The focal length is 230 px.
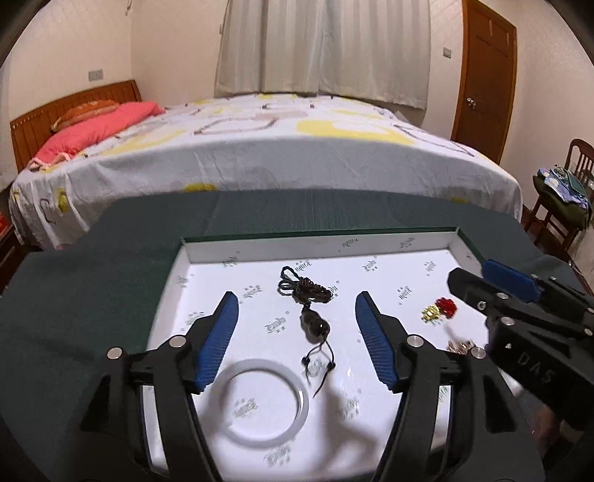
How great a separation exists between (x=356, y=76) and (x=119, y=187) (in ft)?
5.354

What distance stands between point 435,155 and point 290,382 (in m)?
0.470

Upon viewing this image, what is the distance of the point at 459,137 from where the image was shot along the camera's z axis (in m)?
1.580

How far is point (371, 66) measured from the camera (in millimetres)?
1252

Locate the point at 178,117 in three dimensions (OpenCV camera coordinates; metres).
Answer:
(-0.543, -0.561, 0.839)

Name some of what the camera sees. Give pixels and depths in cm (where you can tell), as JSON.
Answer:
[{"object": "dark green cloth", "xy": [92, 278]}, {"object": "shallow white tray", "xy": [316, 244], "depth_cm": 23.5}, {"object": "bed", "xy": [260, 148], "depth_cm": 40.4}, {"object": "white bangle", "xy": [262, 403]}, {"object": "pendant", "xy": [314, 324], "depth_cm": 17.1}]

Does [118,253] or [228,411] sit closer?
[228,411]

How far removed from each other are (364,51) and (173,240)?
1.766 metres

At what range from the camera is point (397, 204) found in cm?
37.6

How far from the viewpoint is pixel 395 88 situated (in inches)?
53.09

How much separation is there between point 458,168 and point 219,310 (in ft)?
1.716

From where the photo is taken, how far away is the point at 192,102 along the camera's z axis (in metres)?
1.510

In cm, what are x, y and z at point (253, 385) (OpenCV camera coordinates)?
(-3.1, 10.4, 14.0)

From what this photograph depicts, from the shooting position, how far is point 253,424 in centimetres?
11.5

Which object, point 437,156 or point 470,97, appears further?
point 470,97

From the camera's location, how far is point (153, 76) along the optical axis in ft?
4.285

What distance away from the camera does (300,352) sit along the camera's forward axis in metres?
0.163

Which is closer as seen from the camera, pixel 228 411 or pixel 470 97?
pixel 228 411
